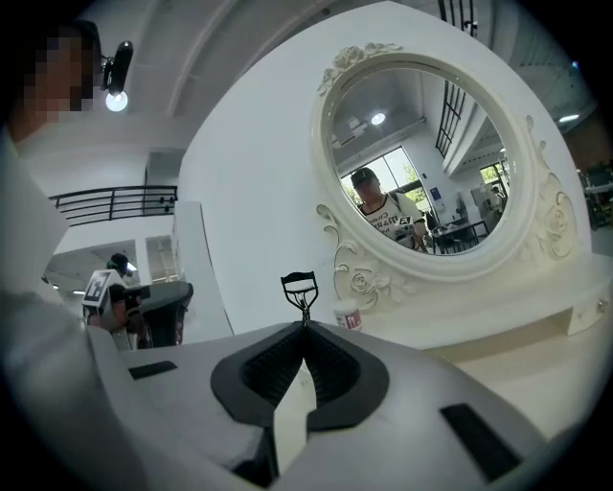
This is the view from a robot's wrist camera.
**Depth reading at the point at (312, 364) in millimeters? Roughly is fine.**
approx. 92 mm

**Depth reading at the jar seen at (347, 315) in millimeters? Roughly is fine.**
approx. 269 mm

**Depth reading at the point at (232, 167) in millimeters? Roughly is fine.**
approx. 762 mm

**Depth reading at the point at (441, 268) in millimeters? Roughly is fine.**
approx. 232 mm

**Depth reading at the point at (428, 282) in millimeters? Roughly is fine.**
approx. 255 mm

